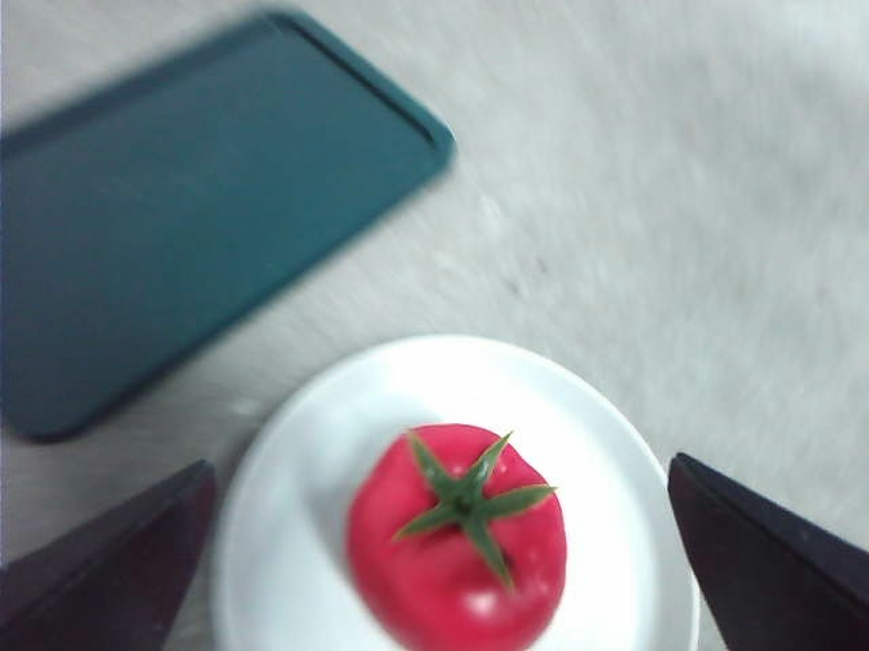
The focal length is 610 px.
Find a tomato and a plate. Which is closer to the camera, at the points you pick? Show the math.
Tomato: pixel (456, 568), depth ≈ 19.7 cm
Plate: pixel (285, 596), depth ≈ 23.6 cm
Compare the depths: 19.7 < 23.6
Closer: tomato
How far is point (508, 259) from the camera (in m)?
0.340
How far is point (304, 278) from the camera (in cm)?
31.3
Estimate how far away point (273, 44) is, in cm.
39.2
